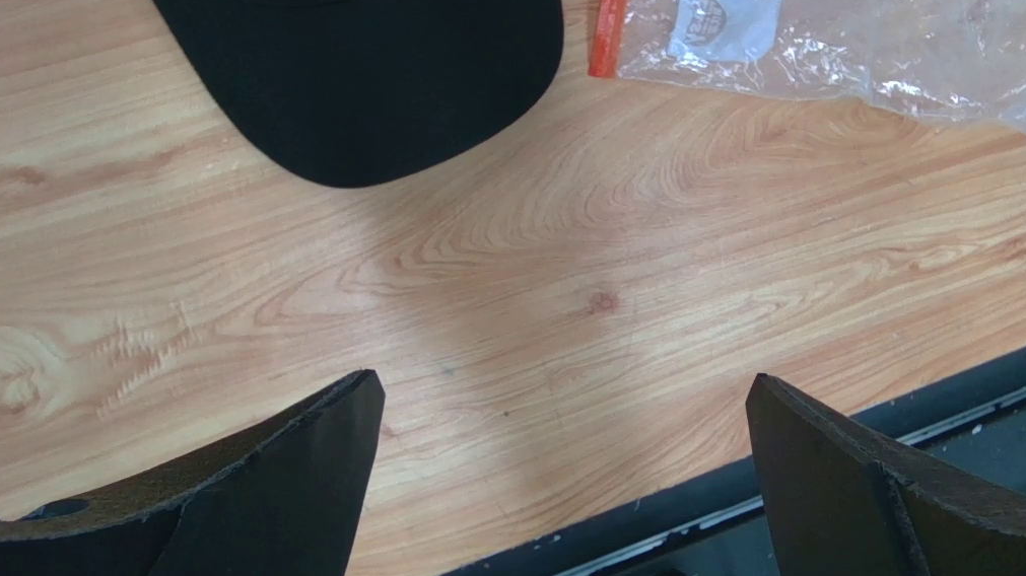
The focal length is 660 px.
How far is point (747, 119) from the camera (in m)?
0.348
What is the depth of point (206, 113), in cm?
30.0
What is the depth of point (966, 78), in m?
0.362
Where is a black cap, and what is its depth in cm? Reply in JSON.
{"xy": [370, 46], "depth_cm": 27.7}
